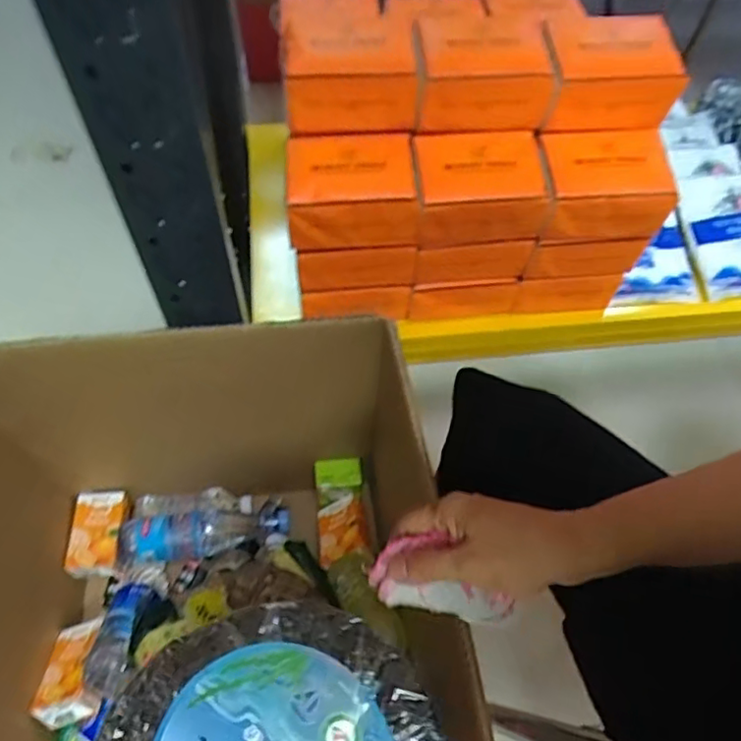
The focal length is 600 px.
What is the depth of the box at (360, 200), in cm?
55.6
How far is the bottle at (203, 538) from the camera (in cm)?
84.8
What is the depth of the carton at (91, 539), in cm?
84.6
